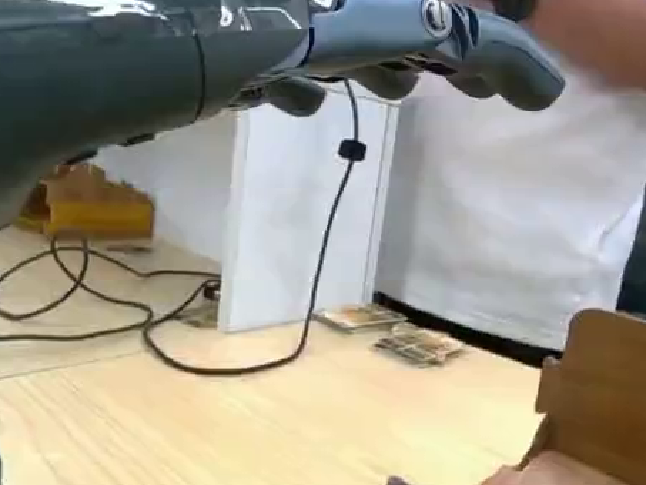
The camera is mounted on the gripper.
What distance is pixel (187, 143) from the camera at? (in centimetres) Answer: ~84.3 centimeters
What distance is pixel (477, 334) from the camera at? (in centimetres) Answer: ~67.8 centimeters
What distance is pixel (599, 50) from the camera at? (in centimetres) Answer: ~55.5 centimeters
What distance is pixel (545, 3) from the camera at? (in centimetres) Answer: ~55.0 centimeters
